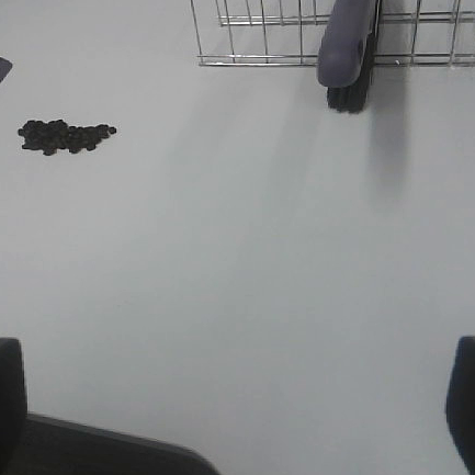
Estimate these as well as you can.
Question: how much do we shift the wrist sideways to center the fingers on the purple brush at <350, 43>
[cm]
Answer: right: 7.9

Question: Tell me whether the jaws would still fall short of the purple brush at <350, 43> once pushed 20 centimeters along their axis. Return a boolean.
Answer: True

